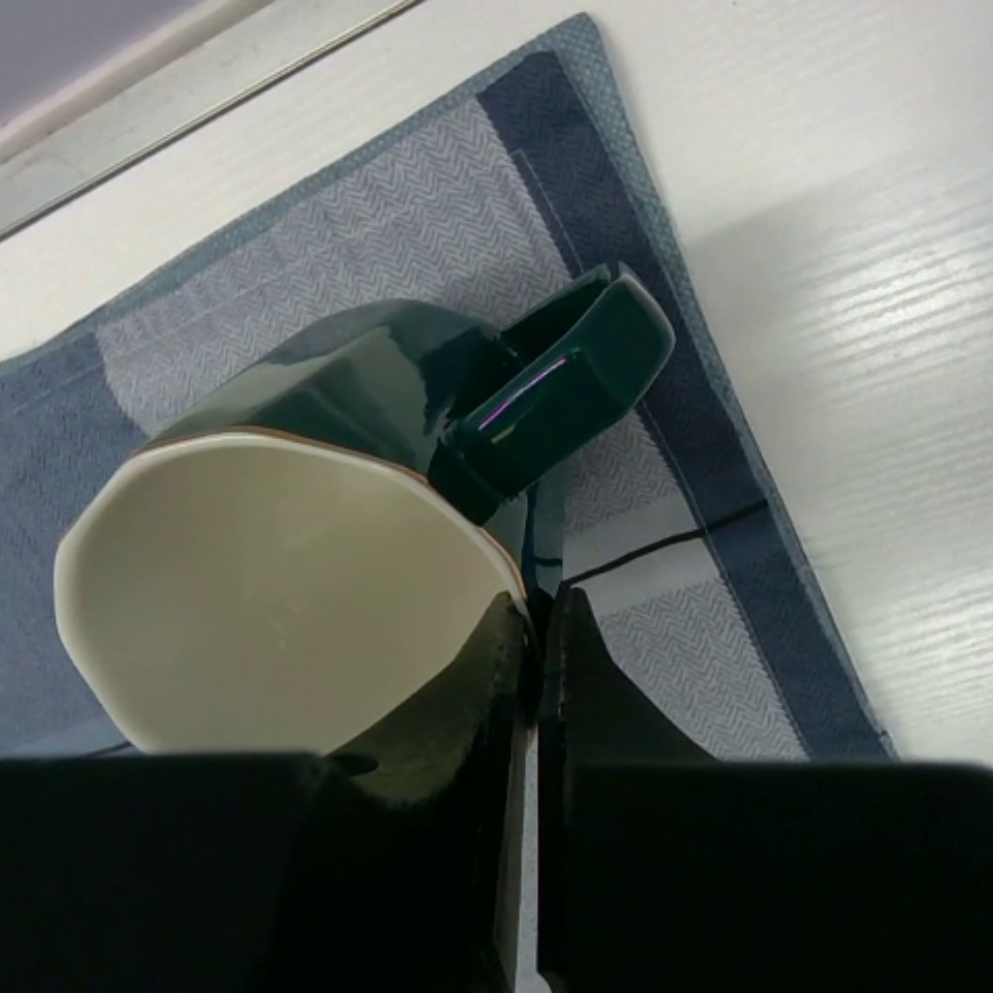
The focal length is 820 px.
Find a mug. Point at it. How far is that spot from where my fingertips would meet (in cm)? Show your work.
Where the fingertips would meet: at (544, 608), depth ≈ 14.9 cm
Mug: at (305, 547), depth ≈ 16.5 cm
Forward = object depth - fingertip depth = 16.5 - 14.9 = 1.6 cm
Right of the fingertips ≈ -4.9 cm
Down from the fingertips ≈ -1.0 cm
Distance = sqrt(forward^2 + right^2 + down^2) = sqrt(1.6^2 + (-4.9)^2 + (-1.0)^2) = 5.3 cm
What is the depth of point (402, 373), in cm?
15.7
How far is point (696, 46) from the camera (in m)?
0.221
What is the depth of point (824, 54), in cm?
21.5
